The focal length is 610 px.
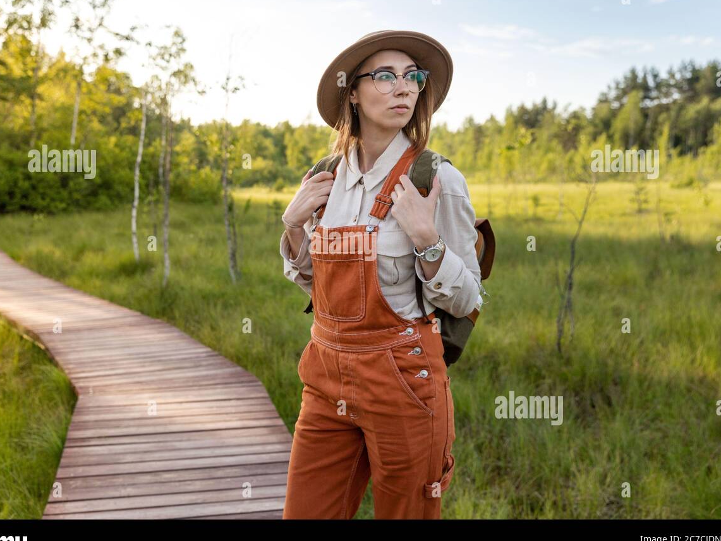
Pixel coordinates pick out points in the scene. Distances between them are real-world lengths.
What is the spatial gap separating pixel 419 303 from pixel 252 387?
10.3 ft

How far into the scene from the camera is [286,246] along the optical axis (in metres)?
1.93

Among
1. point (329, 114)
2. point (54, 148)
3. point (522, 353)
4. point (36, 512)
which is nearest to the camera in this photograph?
point (329, 114)

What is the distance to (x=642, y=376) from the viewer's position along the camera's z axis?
487 centimetres

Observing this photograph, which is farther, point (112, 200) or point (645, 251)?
point (112, 200)

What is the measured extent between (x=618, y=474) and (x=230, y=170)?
8010 mm

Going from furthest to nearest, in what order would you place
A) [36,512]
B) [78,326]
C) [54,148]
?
[54,148] → [78,326] → [36,512]

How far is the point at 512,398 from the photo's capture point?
446 centimetres

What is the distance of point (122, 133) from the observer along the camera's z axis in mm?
27875

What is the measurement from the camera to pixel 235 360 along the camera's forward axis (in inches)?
212

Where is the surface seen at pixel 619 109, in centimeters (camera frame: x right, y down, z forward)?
(2563, -1598, 6112)

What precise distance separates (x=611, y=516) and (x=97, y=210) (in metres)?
19.2

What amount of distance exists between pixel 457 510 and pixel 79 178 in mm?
19246

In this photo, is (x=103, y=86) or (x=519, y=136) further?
(x=103, y=86)

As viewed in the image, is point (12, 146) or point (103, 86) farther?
point (12, 146)

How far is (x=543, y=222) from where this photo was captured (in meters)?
14.8

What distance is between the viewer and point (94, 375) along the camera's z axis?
15.7 ft

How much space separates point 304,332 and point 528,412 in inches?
90.2

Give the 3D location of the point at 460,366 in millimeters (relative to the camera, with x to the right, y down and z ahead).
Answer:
(847, 813, 5191)

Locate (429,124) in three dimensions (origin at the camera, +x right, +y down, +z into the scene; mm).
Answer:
(205, -434, 1822)

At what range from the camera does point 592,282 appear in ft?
26.3

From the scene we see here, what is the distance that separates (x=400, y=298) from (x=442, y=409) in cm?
33

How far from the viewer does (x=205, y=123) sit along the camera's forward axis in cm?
946
